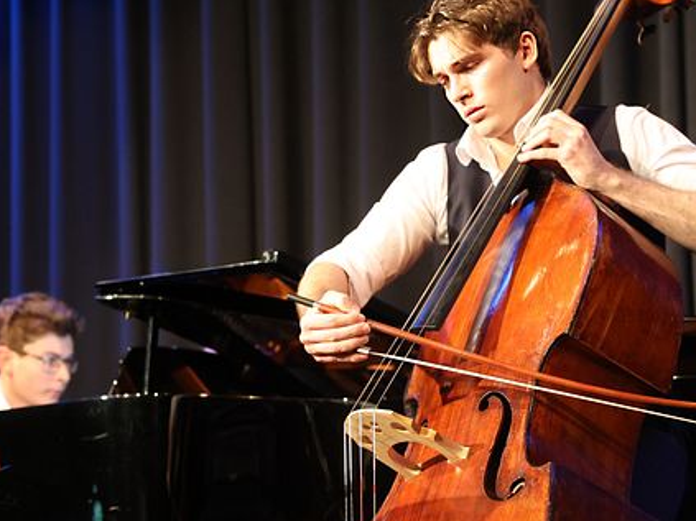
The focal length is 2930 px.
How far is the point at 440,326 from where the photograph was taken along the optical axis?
161 inches

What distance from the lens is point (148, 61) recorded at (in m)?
10.4

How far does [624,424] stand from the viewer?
380 cm

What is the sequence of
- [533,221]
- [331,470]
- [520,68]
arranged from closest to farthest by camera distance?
[533,221] → [520,68] → [331,470]

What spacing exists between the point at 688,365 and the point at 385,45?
320 cm

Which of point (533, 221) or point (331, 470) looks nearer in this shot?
point (533, 221)

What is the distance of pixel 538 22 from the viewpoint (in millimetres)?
4998

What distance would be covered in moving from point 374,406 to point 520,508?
28.7 inches

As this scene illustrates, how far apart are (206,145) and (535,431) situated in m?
6.35

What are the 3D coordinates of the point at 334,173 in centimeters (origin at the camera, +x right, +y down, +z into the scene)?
(-4, -28, 943)

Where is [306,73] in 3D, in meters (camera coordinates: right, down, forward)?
(-0.14, -0.63, 9.81)

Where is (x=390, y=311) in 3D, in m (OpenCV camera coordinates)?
(0.09, 0.10, 5.85)

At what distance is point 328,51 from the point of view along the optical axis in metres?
9.53

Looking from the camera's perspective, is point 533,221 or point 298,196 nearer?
point 533,221

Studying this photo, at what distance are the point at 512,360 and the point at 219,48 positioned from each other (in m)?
6.32

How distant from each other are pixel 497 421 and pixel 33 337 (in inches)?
211

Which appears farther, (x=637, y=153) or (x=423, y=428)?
(x=637, y=153)

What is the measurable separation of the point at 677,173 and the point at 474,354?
0.80m

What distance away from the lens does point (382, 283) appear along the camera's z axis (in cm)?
491

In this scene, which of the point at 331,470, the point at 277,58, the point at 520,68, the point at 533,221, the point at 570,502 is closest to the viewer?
the point at 570,502

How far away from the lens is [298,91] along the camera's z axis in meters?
9.81

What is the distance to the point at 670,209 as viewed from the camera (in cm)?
421

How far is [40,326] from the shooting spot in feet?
29.3
